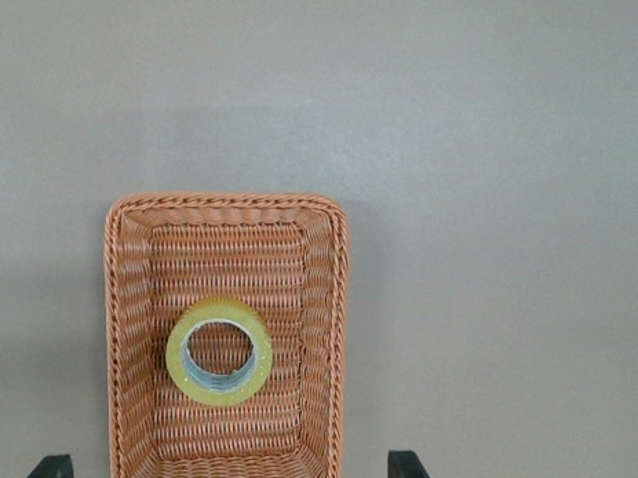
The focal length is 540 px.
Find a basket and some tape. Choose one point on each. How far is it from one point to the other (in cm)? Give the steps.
Basket: pixel (265, 452), depth ≈ 63.1 cm
Tape: pixel (203, 386), depth ≈ 57.9 cm
Gap in the image plane ≈ 11.2 cm
Depth gap = 63.1 - 57.9 = 5.2 cm
Distance = √(gap in the image plane² + depth gap²) = √(11.2² + 5.2²) = 12.3 cm
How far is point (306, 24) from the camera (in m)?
0.571
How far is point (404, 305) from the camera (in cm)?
61.4
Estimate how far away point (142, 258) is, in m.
0.586
